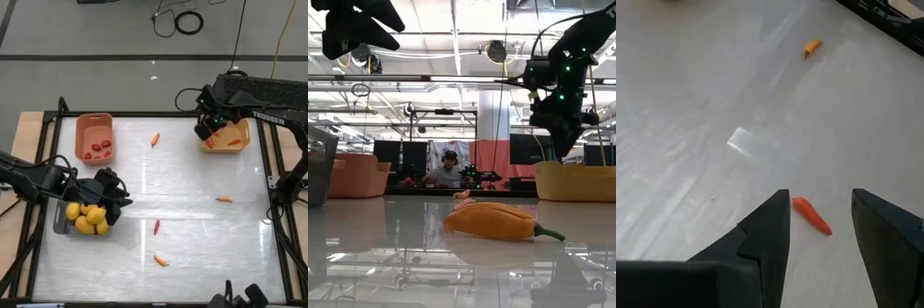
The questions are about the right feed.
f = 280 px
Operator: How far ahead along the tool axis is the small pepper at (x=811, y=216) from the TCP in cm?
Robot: Around 17.0 cm to go.
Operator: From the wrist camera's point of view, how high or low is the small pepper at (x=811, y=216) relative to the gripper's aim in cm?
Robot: Around 11.2 cm down, I think.
